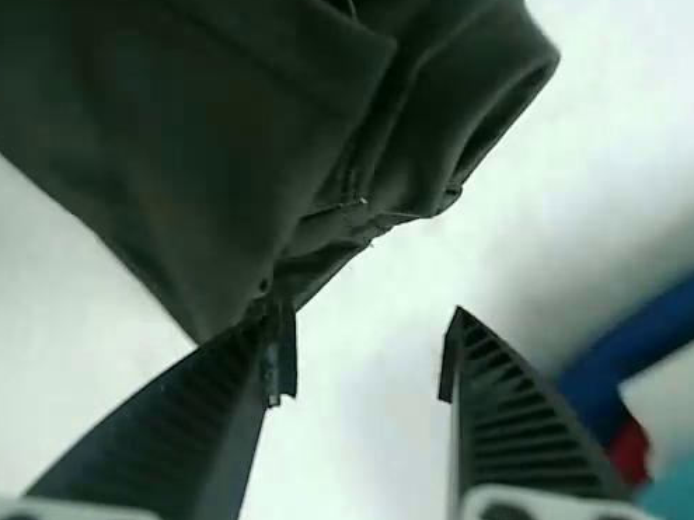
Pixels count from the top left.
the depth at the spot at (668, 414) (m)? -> 0.169 m.
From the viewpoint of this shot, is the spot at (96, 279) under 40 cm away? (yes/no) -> Yes.
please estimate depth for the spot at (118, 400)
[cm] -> 19.2 cm.
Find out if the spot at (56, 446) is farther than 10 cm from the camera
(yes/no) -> Yes.
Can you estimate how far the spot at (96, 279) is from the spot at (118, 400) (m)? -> 0.039 m.
